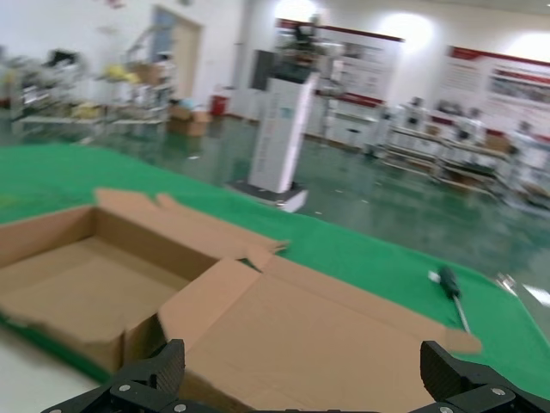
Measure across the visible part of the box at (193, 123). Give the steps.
True size ≈ 59.3 cm
Edge pixels: (170, 118), (207, 126)
Size in the image = sqrt((207 - 170)^2 + (126 - 118)^2) = 38 px
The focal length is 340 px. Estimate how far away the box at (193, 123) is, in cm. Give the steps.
Depth = focal length * true size / size in the image = 340 * 59.3 / 38 = 530.6 cm
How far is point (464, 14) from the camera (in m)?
5.41
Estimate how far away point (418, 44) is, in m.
5.67
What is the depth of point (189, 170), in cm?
363.5
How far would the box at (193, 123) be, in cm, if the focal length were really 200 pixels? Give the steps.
Depth = focal length * true size / size in the image = 200 * 59.3 / 38 = 312.1 cm
